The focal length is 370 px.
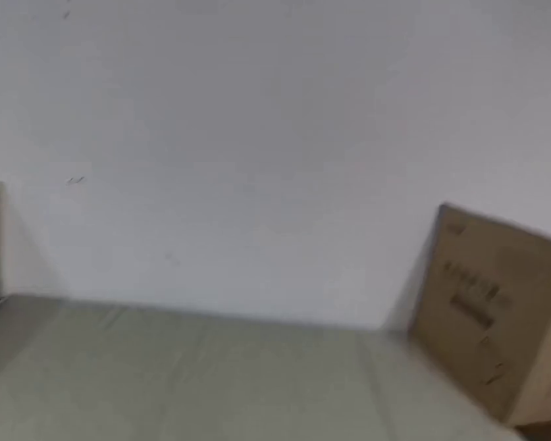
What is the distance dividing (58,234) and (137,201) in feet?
0.930

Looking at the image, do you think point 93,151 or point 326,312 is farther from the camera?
point 326,312

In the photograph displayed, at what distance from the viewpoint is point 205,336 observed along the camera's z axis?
1004 mm

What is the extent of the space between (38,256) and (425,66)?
58.36 inches

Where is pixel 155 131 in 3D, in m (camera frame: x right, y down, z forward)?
(-0.351, -0.280, 1.082)

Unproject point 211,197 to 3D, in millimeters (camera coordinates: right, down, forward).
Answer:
(-195, -72, 1151)

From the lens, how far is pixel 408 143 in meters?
1.276

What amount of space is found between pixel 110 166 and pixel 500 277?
1.205 metres

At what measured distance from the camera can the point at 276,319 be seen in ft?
4.077

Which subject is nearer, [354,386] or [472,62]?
[354,386]

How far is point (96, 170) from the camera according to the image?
1.053 metres

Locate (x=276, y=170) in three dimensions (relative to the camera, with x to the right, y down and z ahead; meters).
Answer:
(0.005, -0.158, 1.186)

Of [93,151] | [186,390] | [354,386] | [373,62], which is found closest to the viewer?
[186,390]

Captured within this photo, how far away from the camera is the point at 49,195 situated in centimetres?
102.5

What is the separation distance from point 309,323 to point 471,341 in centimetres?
55.4

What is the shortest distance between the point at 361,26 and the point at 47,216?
1.209m

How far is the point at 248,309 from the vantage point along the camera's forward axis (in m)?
1.230

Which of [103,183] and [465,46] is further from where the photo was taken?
[465,46]

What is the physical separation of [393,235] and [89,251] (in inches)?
40.82

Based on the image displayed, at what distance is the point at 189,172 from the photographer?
3.688ft

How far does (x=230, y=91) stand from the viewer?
3.668 feet

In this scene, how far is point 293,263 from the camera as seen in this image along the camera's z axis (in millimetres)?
1243

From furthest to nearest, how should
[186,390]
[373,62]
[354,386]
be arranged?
[373,62], [354,386], [186,390]
